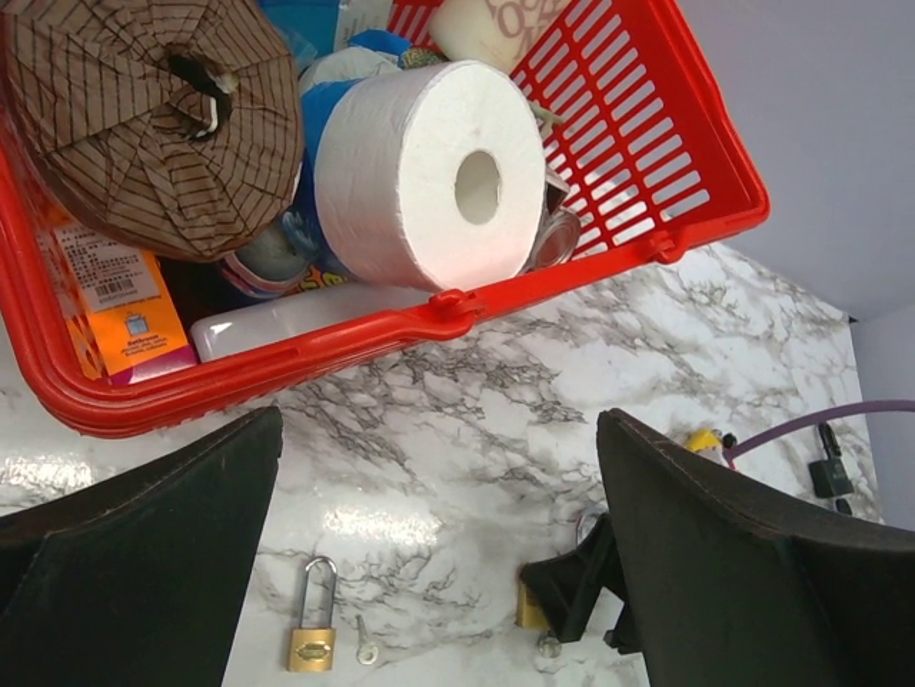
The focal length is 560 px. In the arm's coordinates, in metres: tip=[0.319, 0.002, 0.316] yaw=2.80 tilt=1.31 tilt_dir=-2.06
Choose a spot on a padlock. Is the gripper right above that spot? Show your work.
Padlock: at (312, 643)
Spot straight below the gripper: (244, 522)
Gap right in the picture ~ 0.054 m
Gap up in the picture ~ -0.077 m
Picture right, in the arm's axes = (cos(yaw), sin(yaw)) = (cos(2.80), sin(2.80)) = (-0.942, 0.335)
Picture up, in the arm's axes = (-sin(yaw), cos(yaw)) = (-0.335, -0.942)
Move = gap right * picture right + gap up * picture up = 0.054 * (-0.942, 0.335) + (-0.077) * (-0.335, -0.942) = (-0.025, 0.091) m
Target = tip + move = (0.319, 0.002) + (-0.025, 0.091) = (0.294, 0.093) m
Length of the move = sqrt((-0.025)**2 + 0.091**2) = 0.094 m
Lined up (within 0.02 m)? 0.094 >= 0.02, so no
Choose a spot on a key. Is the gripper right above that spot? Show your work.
Key: at (366, 654)
Spot straight below the gripper: (244, 522)
Gap right in the picture ~ 0.098 m
Gap up in the picture ~ -0.088 m
Picture right, in the arm's axes = (cos(yaw), sin(yaw)) = (cos(2.80), sin(2.80)) = (-0.942, 0.335)
Picture up, in the arm's axes = (-sin(yaw), cos(yaw)) = (-0.335, -0.942)
Move = gap right * picture right + gap up * picture up = 0.098 * (-0.942, 0.335) + (-0.088) * (-0.335, -0.942) = (-0.063, 0.116) m
Target = tip + move = (0.319, 0.002) + (-0.063, 0.116) = (0.256, 0.118) m
Length of the move = sqrt((-0.063)**2 + 0.116**2) = 0.132 m
Lined up (within 0.02 m)? 0.132 >= 0.02, so no
